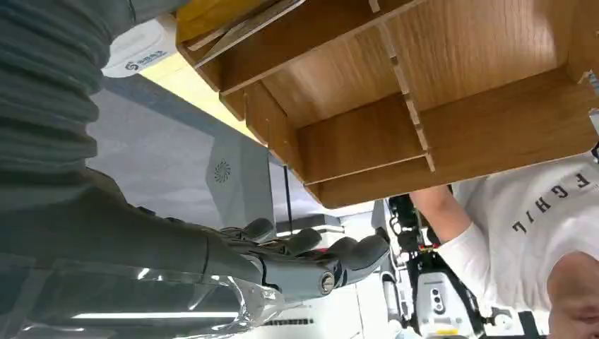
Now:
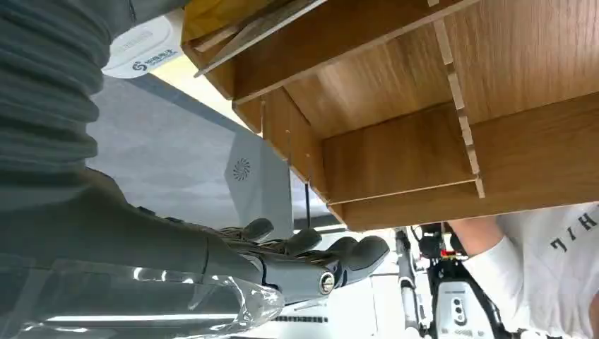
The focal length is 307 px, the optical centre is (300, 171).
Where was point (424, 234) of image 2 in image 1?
[402, 228]
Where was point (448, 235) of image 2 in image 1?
[425, 229]
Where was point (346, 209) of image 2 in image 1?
[322, 189]
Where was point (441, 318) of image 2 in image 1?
[421, 309]
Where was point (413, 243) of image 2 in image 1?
[392, 238]
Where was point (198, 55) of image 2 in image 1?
[190, 53]
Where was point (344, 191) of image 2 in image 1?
[318, 172]
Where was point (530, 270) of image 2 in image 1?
[495, 251]
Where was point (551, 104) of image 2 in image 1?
[485, 92]
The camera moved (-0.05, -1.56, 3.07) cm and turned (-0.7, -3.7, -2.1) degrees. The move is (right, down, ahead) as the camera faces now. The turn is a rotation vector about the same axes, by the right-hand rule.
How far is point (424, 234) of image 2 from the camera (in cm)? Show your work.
Same point in image 1: (402, 228)
Lens distortion: small
Without the rotation = (402, 228) rotated by (0.7, 3.7, 2.1) degrees = (422, 230)
Shift in y = 230 − 234 = -4 px, too small to triangulate
Depth ≈ 186.4 cm
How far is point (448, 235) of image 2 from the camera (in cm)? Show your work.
Same point in image 1: (425, 229)
Lens distortion: small
Without the rotation = (425, 229) rotated by (0.7, 3.7, 2.1) degrees = (446, 232)
Shift in y = 232 − 235 = -3 px, too small to triangulate
Depth ≈ 183.7 cm
